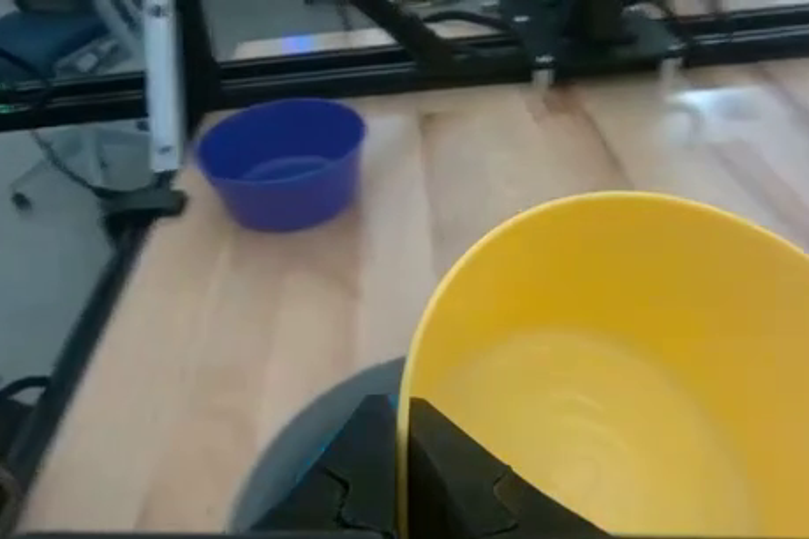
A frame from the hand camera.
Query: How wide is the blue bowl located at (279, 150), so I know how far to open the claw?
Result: 11.0 centimetres
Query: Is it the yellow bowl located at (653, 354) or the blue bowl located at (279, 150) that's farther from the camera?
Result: The blue bowl
